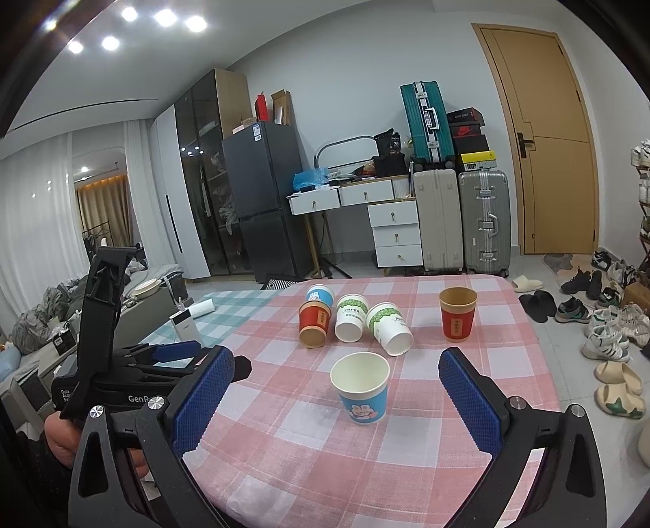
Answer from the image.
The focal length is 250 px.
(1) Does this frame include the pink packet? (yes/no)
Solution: No
